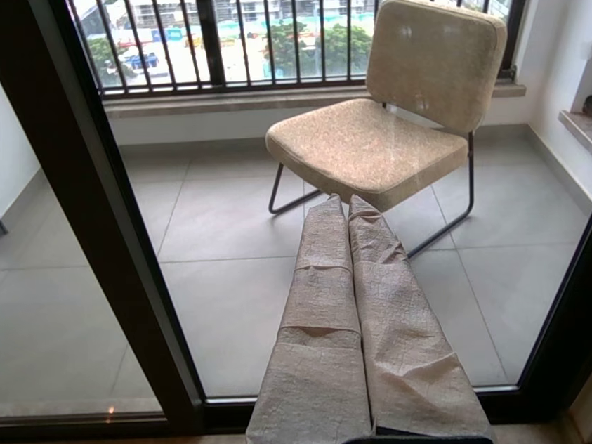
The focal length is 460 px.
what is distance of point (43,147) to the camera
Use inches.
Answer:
26.9 inches
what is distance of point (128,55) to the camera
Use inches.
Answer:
85.1 inches
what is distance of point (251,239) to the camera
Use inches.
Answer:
69.7 inches
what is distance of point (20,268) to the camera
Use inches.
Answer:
69.6 inches
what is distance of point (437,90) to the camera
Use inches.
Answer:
61.8 inches
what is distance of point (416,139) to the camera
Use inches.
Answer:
61.3 inches
